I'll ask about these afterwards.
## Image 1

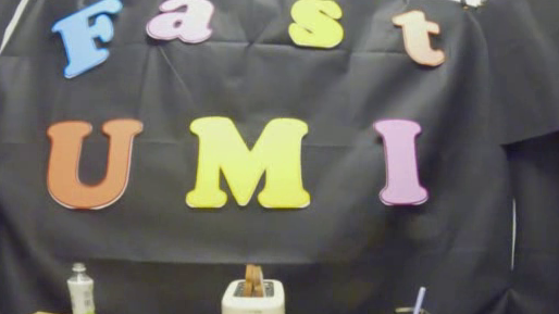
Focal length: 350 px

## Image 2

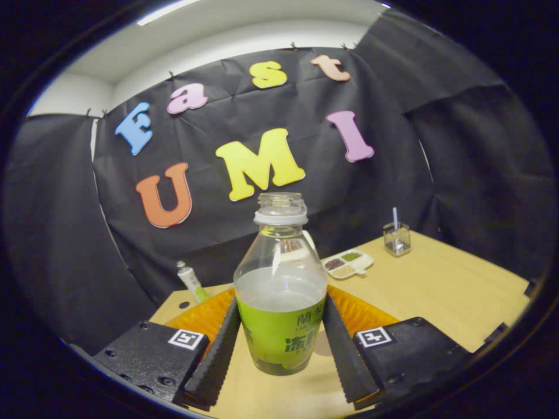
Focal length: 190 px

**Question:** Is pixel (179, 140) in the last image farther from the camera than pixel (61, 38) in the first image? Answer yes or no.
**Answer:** no

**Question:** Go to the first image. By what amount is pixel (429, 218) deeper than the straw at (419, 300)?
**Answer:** 11.2 in

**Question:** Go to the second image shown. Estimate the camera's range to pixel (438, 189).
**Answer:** 29.5 in

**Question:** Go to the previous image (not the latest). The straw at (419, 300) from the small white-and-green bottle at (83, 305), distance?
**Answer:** 29.5 in

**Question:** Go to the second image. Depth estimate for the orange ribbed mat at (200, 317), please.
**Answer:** 3.5 in

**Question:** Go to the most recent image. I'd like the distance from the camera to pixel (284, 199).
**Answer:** 4.3 in

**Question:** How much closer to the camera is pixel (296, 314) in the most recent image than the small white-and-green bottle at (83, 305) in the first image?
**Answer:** 19.7 in

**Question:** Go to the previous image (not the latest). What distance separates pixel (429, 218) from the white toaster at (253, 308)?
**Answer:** 25.6 in

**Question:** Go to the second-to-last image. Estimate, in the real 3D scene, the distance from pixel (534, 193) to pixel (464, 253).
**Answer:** 12.8 in

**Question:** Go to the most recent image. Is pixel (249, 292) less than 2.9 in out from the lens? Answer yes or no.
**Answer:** no

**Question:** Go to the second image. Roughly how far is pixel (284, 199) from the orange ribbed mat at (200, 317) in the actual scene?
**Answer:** 3.9 in

